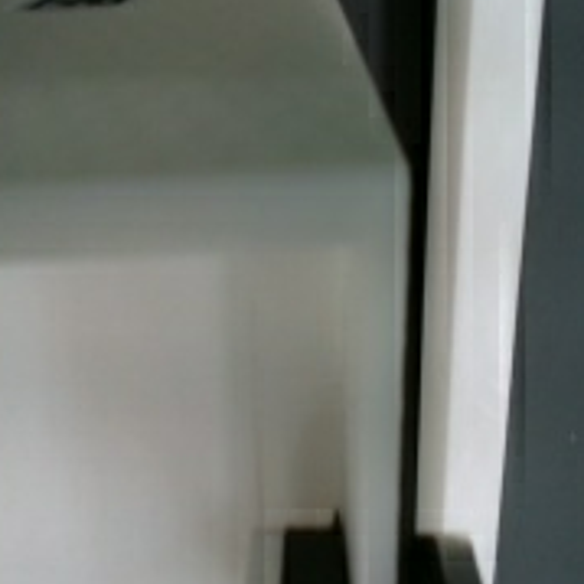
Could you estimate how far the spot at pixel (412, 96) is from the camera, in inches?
6.8
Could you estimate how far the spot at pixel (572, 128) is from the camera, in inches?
7.0
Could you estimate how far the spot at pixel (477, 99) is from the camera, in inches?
5.6
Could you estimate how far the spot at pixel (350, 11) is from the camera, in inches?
6.4
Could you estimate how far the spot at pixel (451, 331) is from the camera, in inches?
6.3
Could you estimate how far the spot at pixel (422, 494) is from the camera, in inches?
7.8
